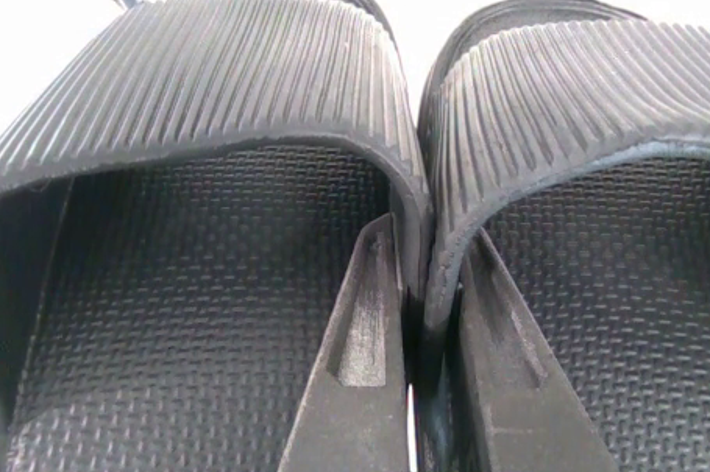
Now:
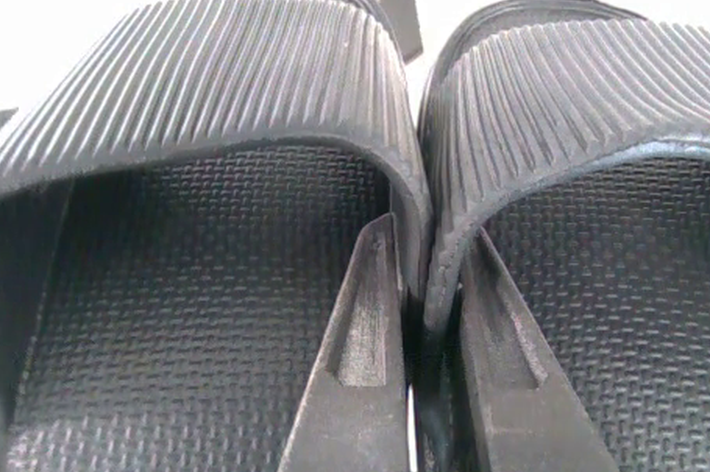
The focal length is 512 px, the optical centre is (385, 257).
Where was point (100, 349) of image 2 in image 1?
moved
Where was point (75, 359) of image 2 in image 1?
moved
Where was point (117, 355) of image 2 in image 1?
moved
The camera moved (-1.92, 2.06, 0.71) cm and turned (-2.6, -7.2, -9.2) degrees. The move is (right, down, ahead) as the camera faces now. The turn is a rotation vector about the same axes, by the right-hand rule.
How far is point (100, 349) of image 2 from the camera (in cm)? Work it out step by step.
Match in image 1: it moved, so can't triangulate
Depth ≈ 11.2 cm
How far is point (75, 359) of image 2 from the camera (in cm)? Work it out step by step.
Match in image 1: it moved, so can't triangulate
Depth ≈ 11.0 cm
